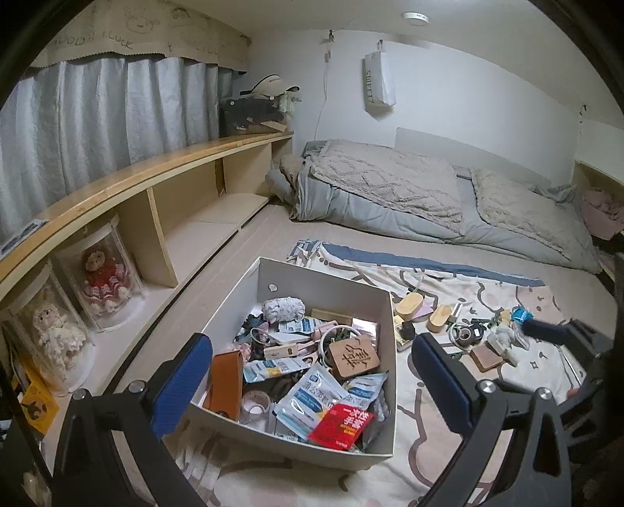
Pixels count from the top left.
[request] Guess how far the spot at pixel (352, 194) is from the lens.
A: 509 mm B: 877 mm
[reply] B: 877 mm
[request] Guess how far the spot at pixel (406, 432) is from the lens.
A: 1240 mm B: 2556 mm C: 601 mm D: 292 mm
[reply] D: 292 mm
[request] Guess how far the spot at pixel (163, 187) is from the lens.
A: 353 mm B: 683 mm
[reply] B: 683 mm
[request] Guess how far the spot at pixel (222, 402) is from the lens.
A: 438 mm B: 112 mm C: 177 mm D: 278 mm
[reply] D: 278 mm
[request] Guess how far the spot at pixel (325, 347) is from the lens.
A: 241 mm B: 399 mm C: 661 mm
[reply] B: 399 mm
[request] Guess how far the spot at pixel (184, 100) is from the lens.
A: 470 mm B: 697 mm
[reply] B: 697 mm
